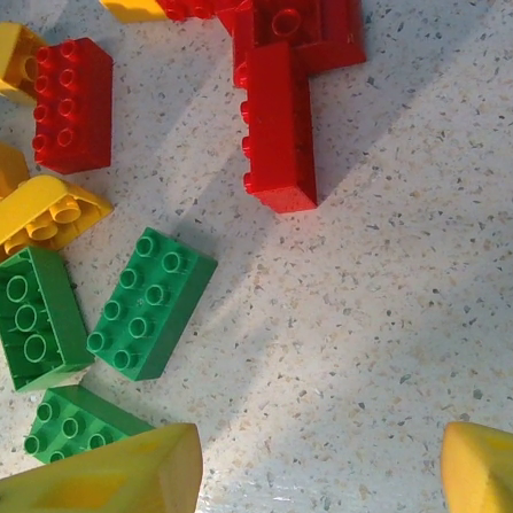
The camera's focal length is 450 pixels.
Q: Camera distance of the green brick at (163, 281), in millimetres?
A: 199
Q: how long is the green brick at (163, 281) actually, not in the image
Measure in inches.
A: 2.4
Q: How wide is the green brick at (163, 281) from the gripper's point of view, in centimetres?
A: 3.6
